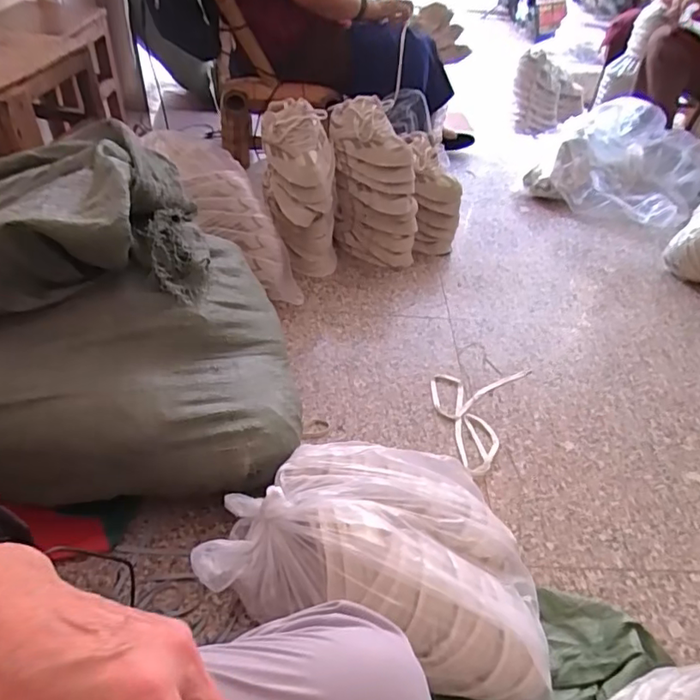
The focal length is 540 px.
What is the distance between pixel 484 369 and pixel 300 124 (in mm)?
673

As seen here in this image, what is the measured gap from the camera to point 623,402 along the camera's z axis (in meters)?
1.135

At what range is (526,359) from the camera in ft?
4.006

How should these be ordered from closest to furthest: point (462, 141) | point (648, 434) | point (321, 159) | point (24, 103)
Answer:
point (24, 103) → point (648, 434) → point (321, 159) → point (462, 141)

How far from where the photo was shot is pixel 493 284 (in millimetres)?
1429

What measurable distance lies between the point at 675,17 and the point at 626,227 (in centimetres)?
85.0

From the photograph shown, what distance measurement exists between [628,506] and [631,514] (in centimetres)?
1.5

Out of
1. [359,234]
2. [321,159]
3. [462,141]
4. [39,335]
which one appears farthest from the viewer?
[462,141]

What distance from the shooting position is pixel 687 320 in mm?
1368

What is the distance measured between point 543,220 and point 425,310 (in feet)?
2.339

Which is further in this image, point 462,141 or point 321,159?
point 462,141

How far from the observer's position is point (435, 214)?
4.894ft

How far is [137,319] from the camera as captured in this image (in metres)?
0.736

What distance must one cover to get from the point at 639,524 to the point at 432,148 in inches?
40.64

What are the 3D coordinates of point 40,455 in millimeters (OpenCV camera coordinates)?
(-394, 134, 684)

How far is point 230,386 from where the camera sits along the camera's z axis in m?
0.794

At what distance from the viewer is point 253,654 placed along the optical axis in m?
0.333

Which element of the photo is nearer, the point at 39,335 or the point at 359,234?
the point at 39,335

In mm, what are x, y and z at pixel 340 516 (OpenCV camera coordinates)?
(-12, 208, 669)

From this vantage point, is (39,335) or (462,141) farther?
(462,141)

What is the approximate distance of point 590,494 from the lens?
0.965 m

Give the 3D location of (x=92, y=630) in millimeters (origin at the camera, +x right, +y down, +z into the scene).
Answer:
(-115, 126, 240)

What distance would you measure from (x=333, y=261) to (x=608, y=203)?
3.240 feet
